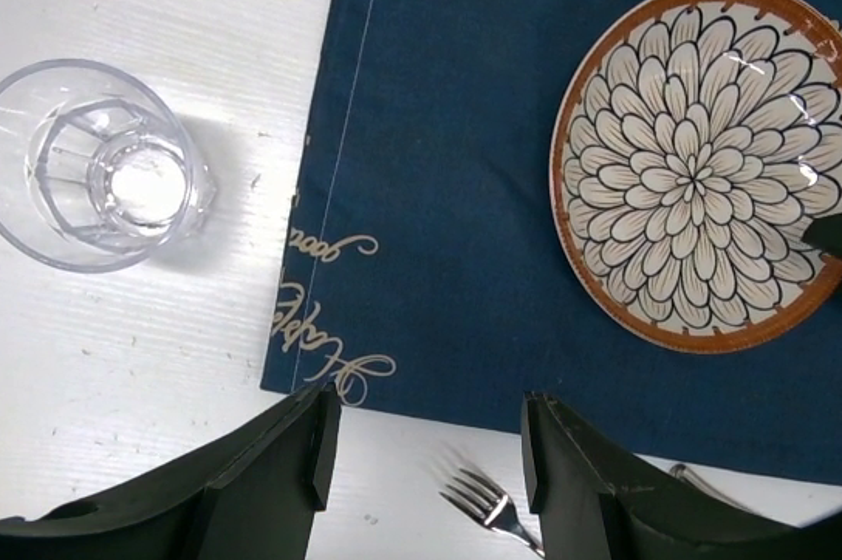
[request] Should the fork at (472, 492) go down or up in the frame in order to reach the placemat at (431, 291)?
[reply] Up.
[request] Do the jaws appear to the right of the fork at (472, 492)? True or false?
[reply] False.
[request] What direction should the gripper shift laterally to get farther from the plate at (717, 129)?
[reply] Left.
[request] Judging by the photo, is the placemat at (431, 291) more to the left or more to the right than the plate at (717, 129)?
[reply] Left.
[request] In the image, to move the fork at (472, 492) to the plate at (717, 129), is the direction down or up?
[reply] Up.
